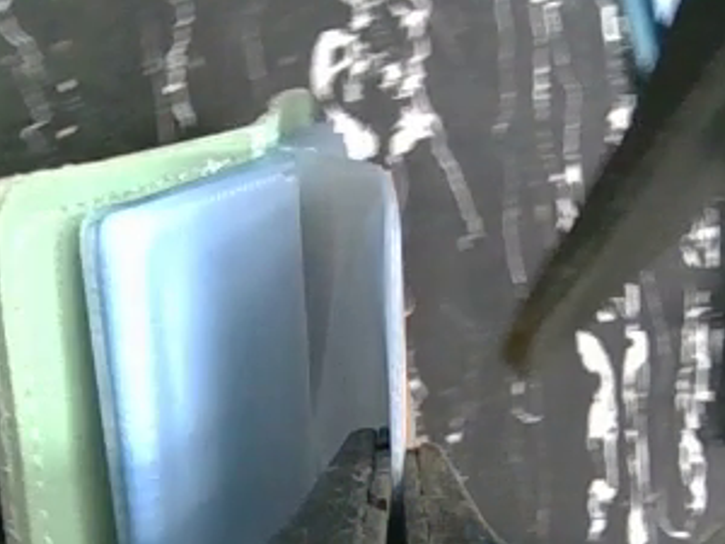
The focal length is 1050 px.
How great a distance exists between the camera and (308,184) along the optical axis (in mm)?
136

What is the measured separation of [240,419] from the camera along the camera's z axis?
5.00 inches

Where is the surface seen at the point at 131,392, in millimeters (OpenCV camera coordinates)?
(-25, 13, 114)

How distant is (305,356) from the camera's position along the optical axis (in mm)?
139

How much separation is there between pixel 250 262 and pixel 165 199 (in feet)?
0.045

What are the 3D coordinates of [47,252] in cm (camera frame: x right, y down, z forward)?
(-3.4, -0.2, 11.6)

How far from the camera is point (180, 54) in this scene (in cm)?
23.7

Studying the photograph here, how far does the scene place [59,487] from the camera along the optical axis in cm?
11.4

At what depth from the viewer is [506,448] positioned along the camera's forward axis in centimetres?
34.9

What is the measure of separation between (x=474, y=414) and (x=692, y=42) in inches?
7.34

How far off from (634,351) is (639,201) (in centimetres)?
29.5

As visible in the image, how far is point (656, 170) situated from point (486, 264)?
183 millimetres

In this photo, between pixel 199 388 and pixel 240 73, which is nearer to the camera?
pixel 199 388

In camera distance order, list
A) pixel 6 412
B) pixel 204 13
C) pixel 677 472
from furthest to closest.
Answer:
pixel 677 472 → pixel 204 13 → pixel 6 412

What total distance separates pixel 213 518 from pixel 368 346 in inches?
1.15

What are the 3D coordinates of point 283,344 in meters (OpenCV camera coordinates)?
(-0.010, 0.009, 0.135)

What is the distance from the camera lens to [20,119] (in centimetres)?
20.2

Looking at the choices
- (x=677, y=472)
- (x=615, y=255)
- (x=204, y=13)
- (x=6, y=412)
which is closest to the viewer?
(x=6, y=412)

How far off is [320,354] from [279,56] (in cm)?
14.1

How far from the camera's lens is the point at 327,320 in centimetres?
13.7

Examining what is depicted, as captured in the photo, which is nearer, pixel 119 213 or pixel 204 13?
pixel 119 213

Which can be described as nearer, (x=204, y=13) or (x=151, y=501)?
(x=151, y=501)

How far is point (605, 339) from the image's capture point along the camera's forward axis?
420 millimetres
